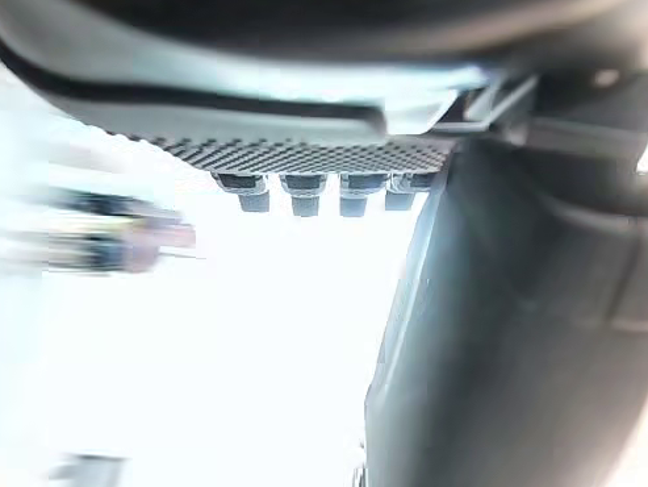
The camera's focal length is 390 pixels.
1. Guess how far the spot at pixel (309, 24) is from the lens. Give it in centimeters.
I'd say 4.4 cm.
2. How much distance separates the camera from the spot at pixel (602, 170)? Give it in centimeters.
4.9 cm from the camera.
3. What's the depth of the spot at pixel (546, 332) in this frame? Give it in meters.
Around 0.051 m.
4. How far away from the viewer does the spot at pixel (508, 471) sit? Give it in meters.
It's roughly 0.059 m from the lens.
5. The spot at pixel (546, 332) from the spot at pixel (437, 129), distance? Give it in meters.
~0.033 m
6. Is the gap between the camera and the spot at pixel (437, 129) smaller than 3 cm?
no
